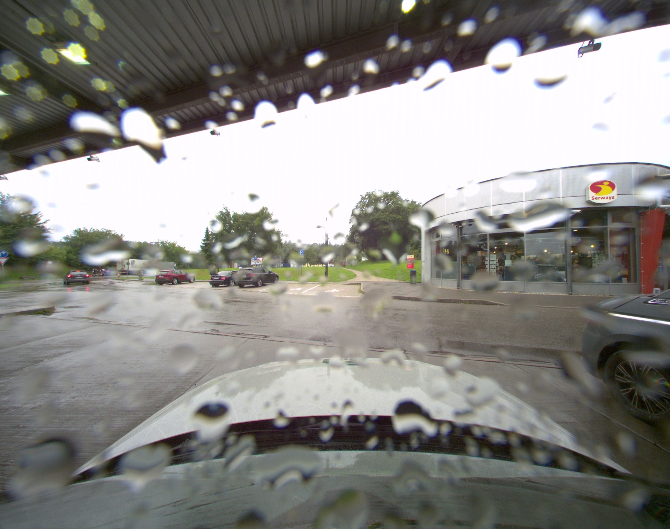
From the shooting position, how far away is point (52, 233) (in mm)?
44220

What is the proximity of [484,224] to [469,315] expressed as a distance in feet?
30.2

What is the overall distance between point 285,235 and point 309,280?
3349cm

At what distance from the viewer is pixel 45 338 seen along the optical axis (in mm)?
5487

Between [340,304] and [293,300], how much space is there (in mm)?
2814

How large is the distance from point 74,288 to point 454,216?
3974cm

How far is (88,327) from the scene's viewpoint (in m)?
6.37

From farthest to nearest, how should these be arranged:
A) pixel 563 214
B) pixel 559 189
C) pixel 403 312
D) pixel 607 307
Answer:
pixel 563 214 > pixel 559 189 > pixel 403 312 > pixel 607 307

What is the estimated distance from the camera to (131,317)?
309 inches

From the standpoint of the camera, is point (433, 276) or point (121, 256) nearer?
point (433, 276)

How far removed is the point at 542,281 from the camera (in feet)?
37.2

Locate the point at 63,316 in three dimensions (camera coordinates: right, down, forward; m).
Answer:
(-8.80, 1.68, 7.98)

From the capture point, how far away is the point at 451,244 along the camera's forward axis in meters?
19.4

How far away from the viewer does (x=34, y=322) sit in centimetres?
721

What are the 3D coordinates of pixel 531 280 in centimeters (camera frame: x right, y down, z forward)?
(907, 82, 1184)

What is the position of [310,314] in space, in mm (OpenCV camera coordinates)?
(-932, 1607, 7847)

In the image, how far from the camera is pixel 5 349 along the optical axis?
4.90 meters

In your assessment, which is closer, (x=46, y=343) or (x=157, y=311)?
(x=46, y=343)

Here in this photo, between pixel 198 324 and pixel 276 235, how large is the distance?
4986 cm

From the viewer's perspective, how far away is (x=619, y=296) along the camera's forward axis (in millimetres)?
2674

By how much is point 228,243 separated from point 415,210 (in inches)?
1536

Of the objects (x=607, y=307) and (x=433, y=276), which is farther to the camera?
(x=433, y=276)

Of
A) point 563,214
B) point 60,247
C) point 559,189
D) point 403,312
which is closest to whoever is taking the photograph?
point 403,312
